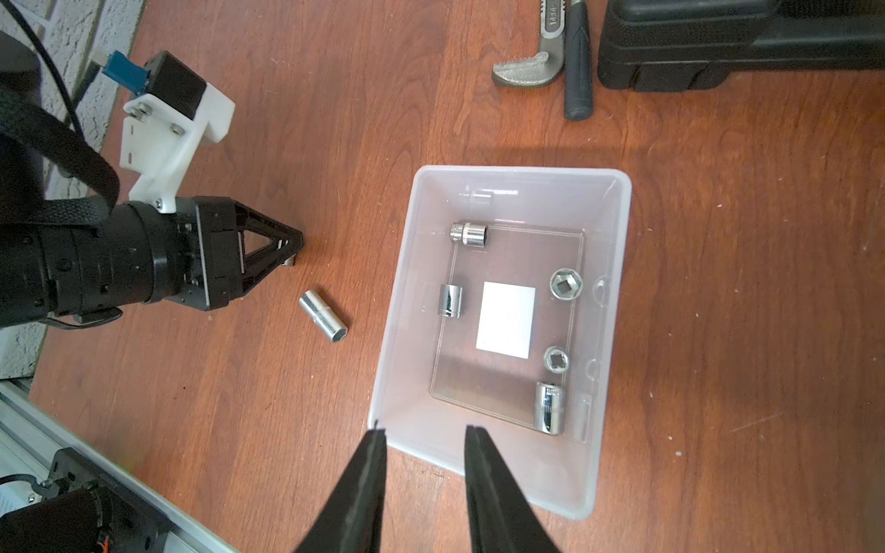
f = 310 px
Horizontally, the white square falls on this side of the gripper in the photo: right
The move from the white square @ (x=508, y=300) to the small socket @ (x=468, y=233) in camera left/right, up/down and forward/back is 0.028 meters left, 0.045 meters up and 0.003 meters forward.
